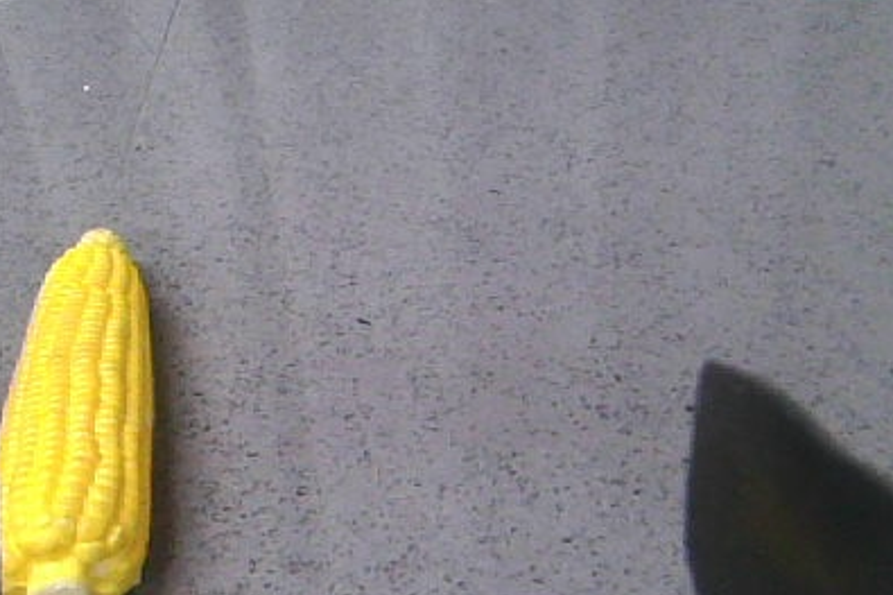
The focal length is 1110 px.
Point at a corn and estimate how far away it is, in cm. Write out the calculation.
Location: (80, 430)
Opposite edges: (1, 427), (154, 427)
Size in the image = 154 − 1 = 153 px
True size ≈ 4.8 cm
Distance = focal length × true size / size in the image = 1110 × 4.8 / 153 = 34.8 cm
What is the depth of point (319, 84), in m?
0.618
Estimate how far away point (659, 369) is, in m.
0.405
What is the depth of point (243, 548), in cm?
35.6
